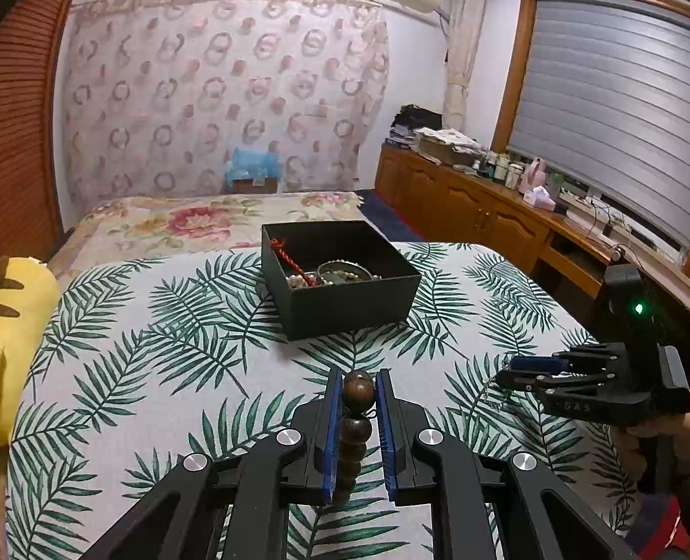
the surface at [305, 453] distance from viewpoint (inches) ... 3
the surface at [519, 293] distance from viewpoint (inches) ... 16
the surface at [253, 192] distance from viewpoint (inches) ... 71
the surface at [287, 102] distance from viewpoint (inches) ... 71
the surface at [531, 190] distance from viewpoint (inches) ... 51
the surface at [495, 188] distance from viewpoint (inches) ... 58
